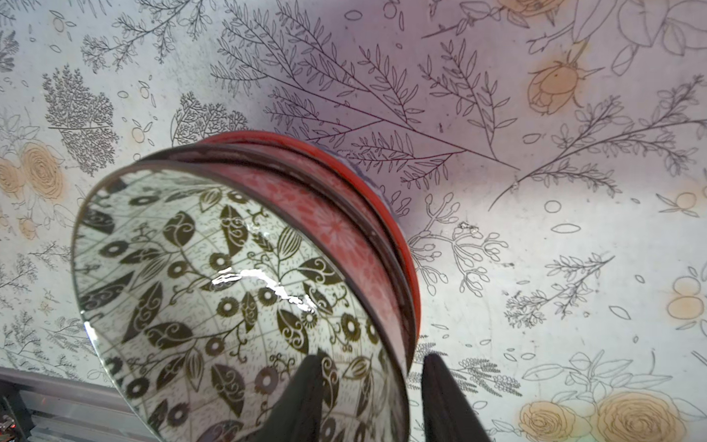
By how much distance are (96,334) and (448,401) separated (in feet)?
0.410

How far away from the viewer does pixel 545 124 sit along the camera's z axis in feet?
0.431

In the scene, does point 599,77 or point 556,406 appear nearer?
point 599,77

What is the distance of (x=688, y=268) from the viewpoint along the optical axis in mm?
134

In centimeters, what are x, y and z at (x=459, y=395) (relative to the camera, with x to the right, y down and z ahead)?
(2.5, 3.7, 7.9)

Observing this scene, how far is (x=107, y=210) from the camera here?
0.344 ft

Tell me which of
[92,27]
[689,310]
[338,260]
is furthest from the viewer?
[92,27]

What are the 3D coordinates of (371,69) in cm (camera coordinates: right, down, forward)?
(0.9, -6.5, 14.6)

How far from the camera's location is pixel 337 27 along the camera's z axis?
0.473 feet

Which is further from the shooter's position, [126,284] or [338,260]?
[126,284]

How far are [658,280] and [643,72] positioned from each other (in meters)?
0.084

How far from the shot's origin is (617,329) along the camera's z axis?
0.153 m

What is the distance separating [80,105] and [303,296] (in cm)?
18.8

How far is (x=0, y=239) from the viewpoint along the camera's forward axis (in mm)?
292

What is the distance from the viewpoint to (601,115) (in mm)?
124

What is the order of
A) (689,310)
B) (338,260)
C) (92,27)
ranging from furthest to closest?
(92,27), (689,310), (338,260)

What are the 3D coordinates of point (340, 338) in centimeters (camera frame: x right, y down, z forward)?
(-0.5, 4.5, 14.5)

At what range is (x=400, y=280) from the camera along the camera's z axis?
0.328 ft

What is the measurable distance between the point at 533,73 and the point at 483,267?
0.282ft

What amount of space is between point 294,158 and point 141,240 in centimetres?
6.8

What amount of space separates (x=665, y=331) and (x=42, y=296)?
1.408 ft

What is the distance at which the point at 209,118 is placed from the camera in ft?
0.603

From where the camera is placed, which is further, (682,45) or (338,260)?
(682,45)
